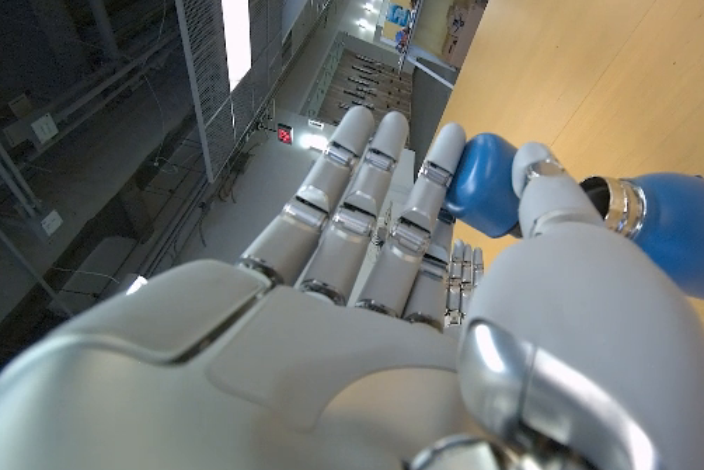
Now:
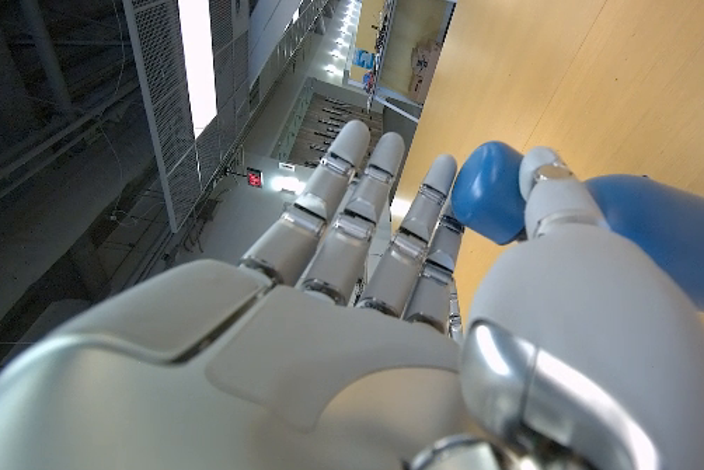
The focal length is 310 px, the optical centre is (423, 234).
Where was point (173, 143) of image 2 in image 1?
[210, 95]
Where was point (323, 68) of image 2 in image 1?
[355, 22]
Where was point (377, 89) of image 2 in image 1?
[410, 48]
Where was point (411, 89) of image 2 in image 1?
[445, 50]
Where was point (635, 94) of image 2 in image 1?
[694, 80]
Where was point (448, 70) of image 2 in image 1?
[489, 34]
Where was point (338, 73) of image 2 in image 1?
[370, 29]
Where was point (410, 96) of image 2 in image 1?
[443, 57]
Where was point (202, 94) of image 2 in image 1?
[237, 48]
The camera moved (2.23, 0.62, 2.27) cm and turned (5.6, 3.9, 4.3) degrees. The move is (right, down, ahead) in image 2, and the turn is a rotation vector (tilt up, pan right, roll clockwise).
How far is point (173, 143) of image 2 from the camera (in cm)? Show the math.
Same point in image 1: (210, 95)
Lens distortion: small, but non-square pixels can throw off triangulation
Depth ~ 281.9 cm
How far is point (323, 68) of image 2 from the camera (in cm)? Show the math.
Same point in image 1: (355, 22)
Lens distortion: small, but non-square pixels can throw off triangulation
Depth ~ 615.0 cm
